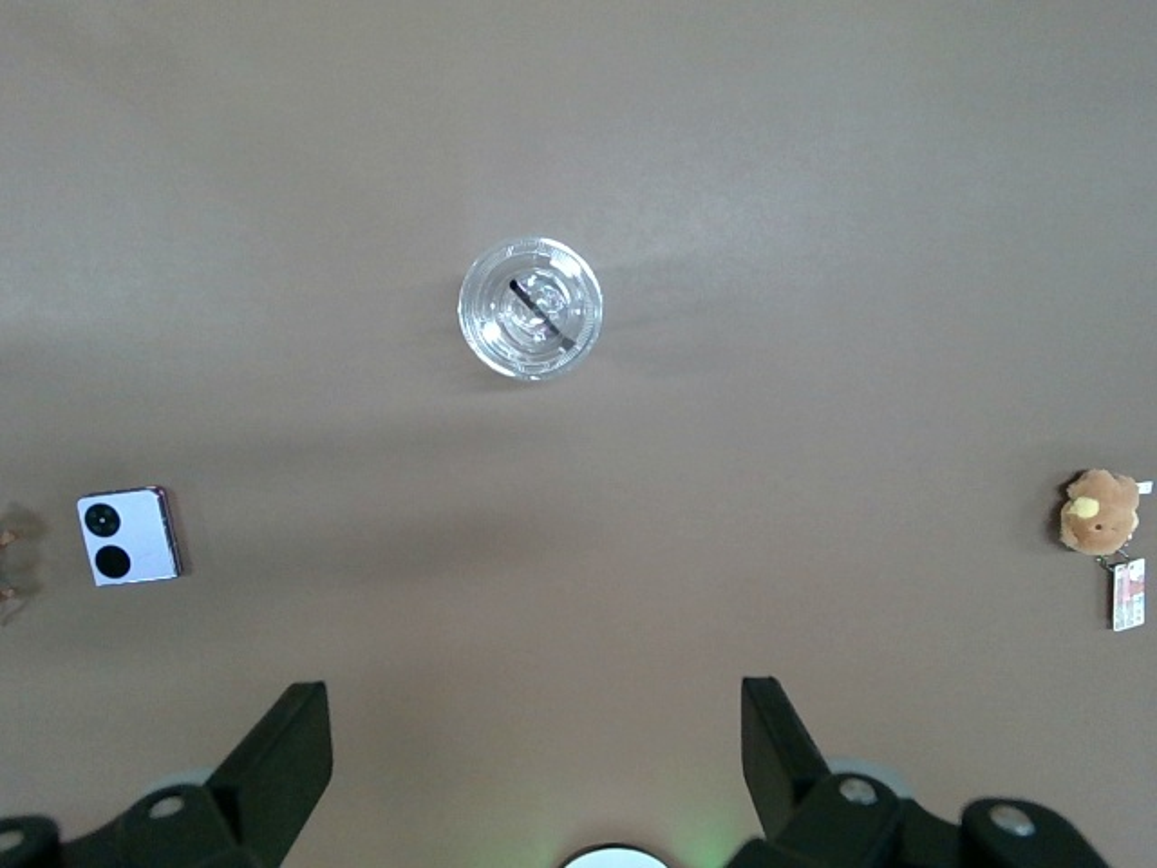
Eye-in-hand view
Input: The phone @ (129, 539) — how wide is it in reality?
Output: 7.9 centimeters
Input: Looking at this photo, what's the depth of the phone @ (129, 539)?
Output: 62.6 centimeters
